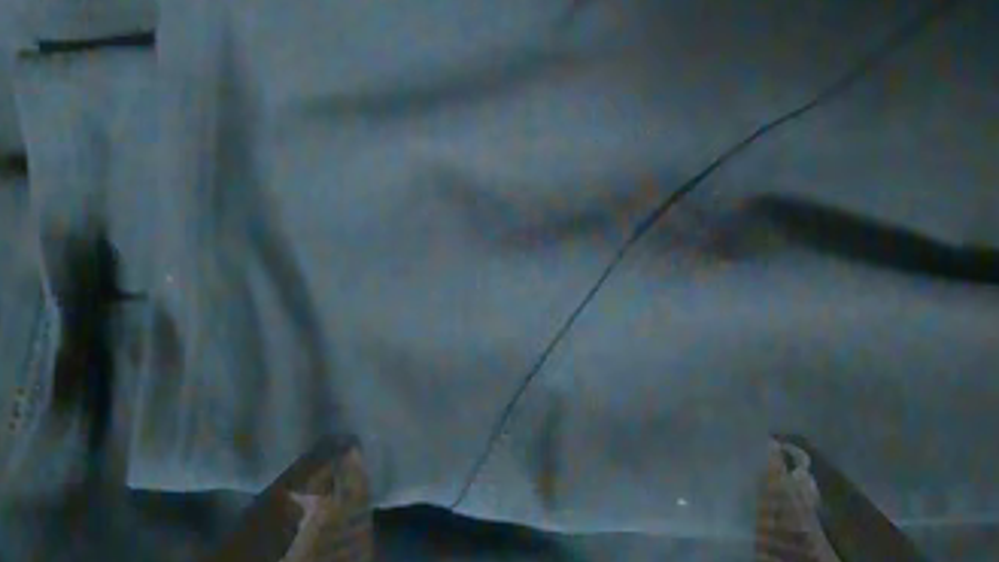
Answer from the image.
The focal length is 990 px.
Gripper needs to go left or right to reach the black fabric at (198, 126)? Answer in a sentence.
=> To grasp the black fabric, the jaws have to slide left.
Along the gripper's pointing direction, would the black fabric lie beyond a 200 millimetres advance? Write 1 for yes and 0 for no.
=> 0
